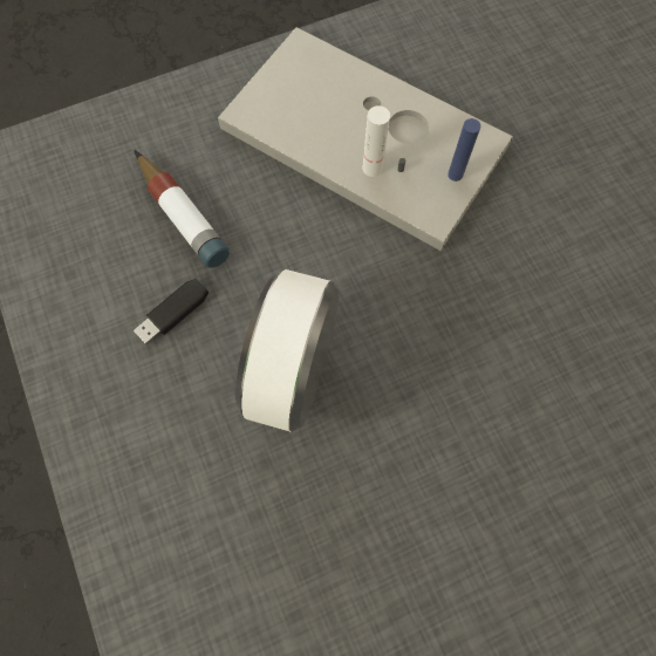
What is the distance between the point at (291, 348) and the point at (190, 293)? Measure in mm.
approx. 119 millimetres
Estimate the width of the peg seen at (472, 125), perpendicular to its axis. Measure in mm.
approx. 10 millimetres
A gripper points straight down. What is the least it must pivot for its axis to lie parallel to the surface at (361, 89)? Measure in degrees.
approx. 90 deg
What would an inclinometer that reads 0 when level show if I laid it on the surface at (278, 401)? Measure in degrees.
approx. 55 deg
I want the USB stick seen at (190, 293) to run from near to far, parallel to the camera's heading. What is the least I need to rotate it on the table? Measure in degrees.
approx. 45 deg
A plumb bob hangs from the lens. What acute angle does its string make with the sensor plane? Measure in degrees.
approx. 70 deg
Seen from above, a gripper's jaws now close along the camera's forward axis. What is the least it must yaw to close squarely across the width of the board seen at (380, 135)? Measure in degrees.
approx. 33 deg
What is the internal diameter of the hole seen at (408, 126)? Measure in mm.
approx. 29 millimetres
